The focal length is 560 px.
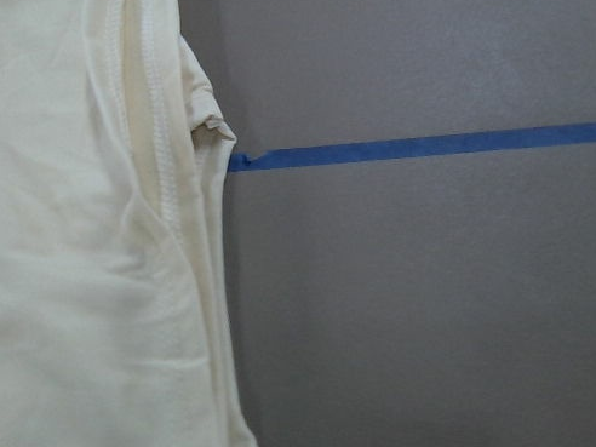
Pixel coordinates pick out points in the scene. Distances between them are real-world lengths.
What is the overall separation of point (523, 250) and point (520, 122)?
2.43 inches

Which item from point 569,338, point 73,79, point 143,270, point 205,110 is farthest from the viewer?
point 73,79

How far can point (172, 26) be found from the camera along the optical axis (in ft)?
0.974

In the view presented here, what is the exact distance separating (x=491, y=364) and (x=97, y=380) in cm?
15.8

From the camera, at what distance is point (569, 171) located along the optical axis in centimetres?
23.9

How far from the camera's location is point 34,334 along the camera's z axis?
24.5cm

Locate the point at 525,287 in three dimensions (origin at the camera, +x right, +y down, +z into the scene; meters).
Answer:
(0.093, 0.026, 0.224)

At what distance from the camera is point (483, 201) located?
240mm

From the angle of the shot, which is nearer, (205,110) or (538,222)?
(538,222)

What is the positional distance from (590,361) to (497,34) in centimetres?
15.9

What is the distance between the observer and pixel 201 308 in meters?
0.239

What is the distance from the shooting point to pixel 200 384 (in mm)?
227

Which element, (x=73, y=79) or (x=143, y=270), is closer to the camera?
(x=143, y=270)

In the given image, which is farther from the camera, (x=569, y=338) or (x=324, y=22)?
(x=324, y=22)

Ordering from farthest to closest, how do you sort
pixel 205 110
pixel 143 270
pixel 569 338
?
pixel 205 110 > pixel 143 270 > pixel 569 338

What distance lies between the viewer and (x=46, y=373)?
9.38 inches

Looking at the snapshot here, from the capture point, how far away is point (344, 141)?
262mm

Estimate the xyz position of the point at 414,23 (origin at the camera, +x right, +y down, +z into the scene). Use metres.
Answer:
(0.059, -0.101, 0.281)

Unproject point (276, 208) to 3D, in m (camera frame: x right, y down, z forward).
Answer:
(-0.009, -0.007, 0.254)

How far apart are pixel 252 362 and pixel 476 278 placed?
98mm

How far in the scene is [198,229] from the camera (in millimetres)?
254

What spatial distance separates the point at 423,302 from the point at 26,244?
0.182 metres

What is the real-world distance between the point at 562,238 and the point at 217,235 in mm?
148
